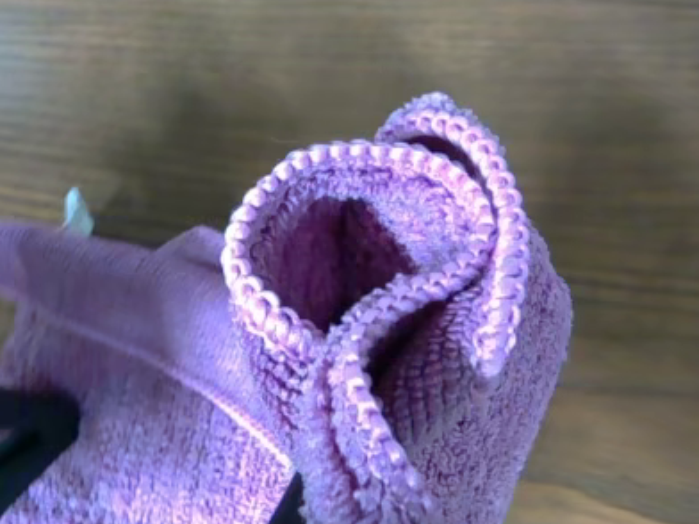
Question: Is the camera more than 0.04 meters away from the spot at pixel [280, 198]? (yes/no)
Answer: Yes

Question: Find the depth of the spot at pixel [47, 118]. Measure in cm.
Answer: Approximately 25.1 centimeters.

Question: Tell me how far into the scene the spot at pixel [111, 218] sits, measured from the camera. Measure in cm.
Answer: I'd estimate 23.2 centimeters.

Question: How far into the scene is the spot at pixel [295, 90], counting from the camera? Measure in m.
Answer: Its depth is about 0.232 meters.

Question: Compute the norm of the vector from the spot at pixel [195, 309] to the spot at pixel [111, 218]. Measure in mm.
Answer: roughly 63 millimeters

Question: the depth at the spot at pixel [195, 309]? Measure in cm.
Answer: The depth is 20.0 centimeters.

